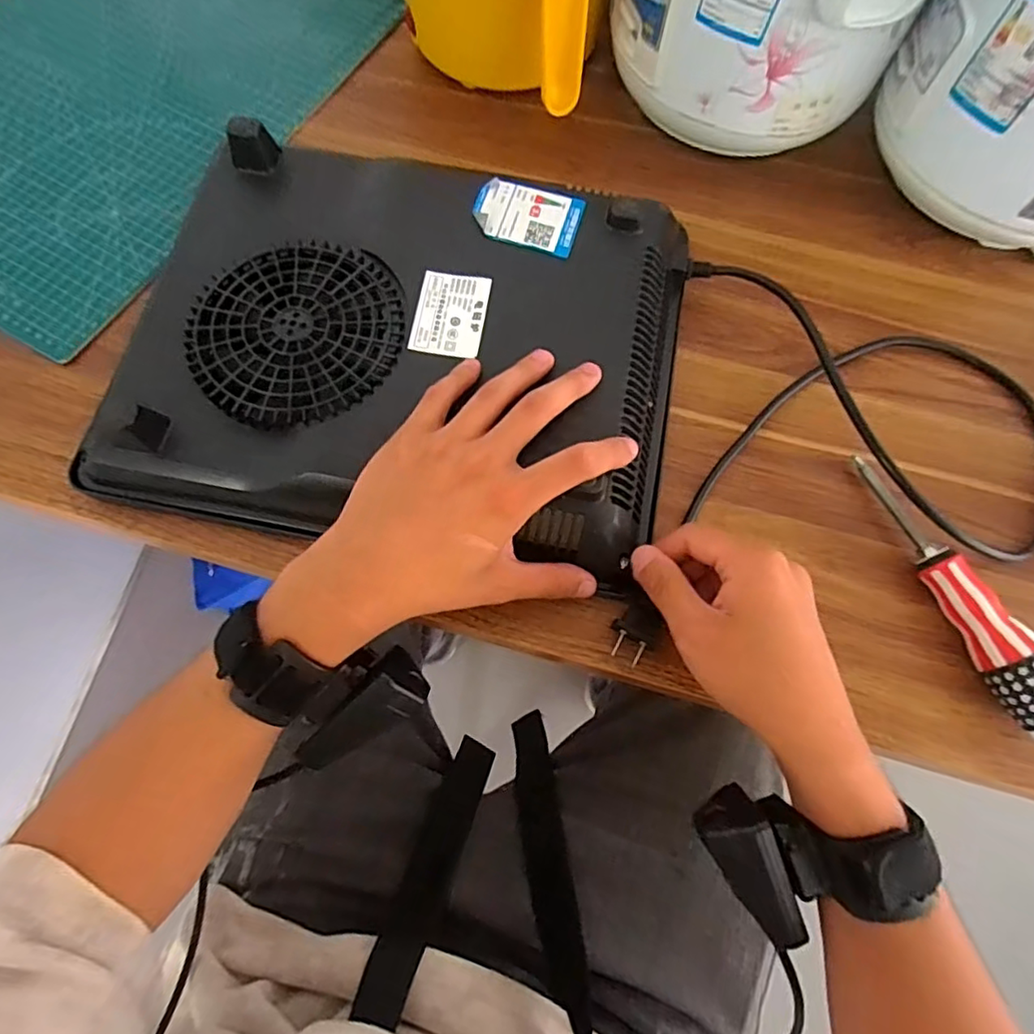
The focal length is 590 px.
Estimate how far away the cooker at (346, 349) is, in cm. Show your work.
Edges: (143, 310), (669, 408)
True size ~ 32.7 cm
Size in the image = sqrt((669 - 143)**2 + (408 - 310)**2) = 535 px
Distance = focal length * true size / size in the image = 590 * 32.7 / 535 = 36.1 cm
